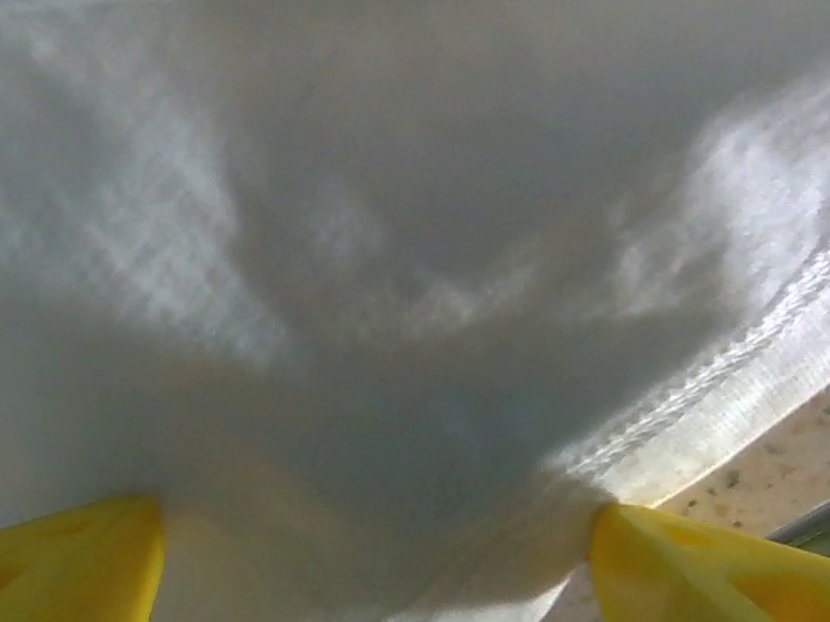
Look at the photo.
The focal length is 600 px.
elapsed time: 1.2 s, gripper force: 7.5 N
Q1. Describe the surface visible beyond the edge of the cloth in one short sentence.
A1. It is a pinkish-beige surface with dark speckles.

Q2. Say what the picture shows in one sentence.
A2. The picture shows a close-up of light-coloured fabric with a stitched hem between two yellow gripper fingers.

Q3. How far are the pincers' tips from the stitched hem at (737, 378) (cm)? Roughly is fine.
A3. 6 cm

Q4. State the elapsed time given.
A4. 1.2 s

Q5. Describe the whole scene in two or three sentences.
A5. A pale grey-white piece of fabric fills most of the view, with patches of light and shadow across it and a stitched edge at the right. Two yellow gripper fingers reach in from the lower corners. A speckled, pinkish-beige surface shows at the lower right.

